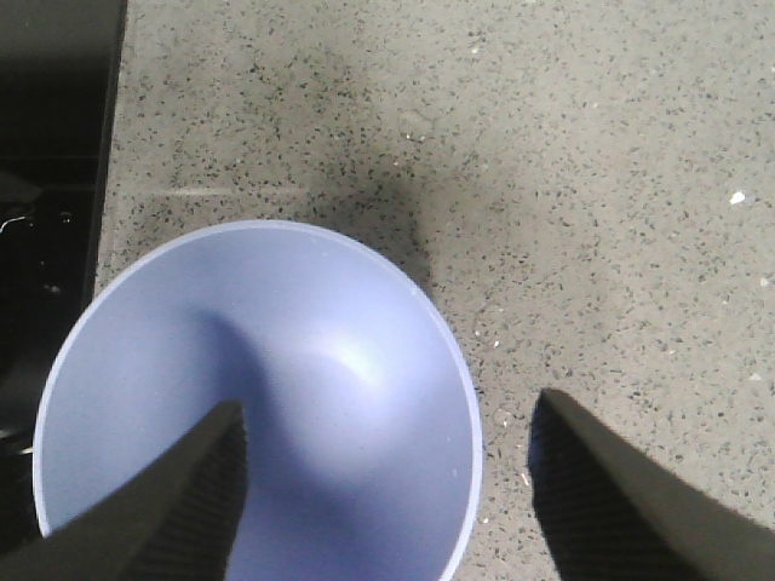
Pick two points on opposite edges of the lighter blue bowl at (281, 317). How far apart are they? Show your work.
Physical span ≈ 14.3 cm
Edge pixels: (44, 392), (478, 409)
Span in pixels = √((478 − 44)² + (409 − 392)²) = 434 px
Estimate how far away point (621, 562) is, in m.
0.077
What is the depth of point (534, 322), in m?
0.259
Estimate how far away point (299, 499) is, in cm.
24.0
